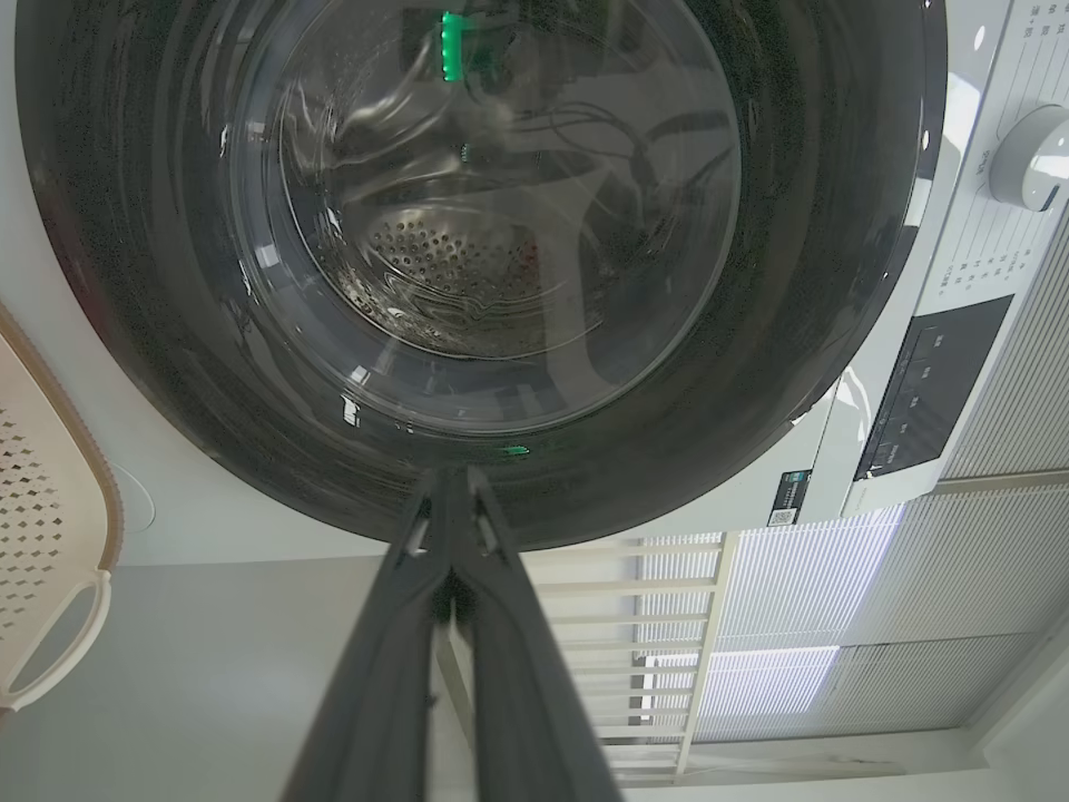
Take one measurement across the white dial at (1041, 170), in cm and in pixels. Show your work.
Physical span: about 5.9 cm
Endpoints: (1030, 210), (1061, 107)
Span in pixels = sqrt((1061 - 1030)^2 + (210 - 107)^2) = 108 px
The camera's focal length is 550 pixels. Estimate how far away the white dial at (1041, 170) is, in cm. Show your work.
Distance = focal length * physical span / span in pixels = 550 * 5.9 / 108 = 30.0 cm
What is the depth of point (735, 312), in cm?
35.3
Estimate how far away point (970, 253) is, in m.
0.356
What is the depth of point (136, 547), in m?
0.563
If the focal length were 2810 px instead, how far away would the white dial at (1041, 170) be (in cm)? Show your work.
Distance = focal length * physical span / span in pixels = 2810 * 5.9 / 108 = 153.5 cm
